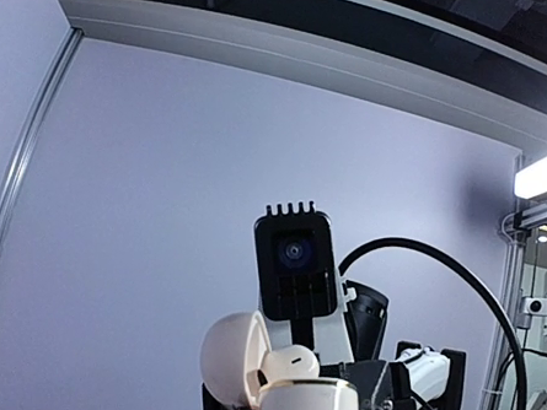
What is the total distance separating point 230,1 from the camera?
2.40 metres

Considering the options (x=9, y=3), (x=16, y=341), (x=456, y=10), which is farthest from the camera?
(x=456, y=10)

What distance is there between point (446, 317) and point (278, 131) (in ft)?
1.59

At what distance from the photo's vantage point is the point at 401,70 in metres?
2.33

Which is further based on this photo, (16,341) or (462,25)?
(462,25)

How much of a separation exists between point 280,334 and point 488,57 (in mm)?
2802

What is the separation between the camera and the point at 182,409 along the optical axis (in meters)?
0.67

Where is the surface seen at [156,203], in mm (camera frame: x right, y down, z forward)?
(-216, -4, 754)

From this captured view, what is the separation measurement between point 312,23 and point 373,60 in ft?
1.47

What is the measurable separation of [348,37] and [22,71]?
2119 millimetres

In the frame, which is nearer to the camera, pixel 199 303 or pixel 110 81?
pixel 199 303

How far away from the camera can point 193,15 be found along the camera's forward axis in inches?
91.36

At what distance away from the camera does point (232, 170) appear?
77.7cm

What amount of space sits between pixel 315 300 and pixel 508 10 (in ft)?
8.07

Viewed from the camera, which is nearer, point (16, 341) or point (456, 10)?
point (16, 341)

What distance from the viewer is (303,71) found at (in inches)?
97.91

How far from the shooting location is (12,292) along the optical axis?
698mm

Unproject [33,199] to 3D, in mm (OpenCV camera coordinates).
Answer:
(-477, -13, 742)

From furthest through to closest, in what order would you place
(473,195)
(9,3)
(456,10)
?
(456,10) > (473,195) > (9,3)

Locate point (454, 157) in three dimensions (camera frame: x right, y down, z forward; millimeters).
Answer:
(375, -100, 812)

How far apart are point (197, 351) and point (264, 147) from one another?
39.5cm

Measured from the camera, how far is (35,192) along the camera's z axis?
746 millimetres

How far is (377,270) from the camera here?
750mm
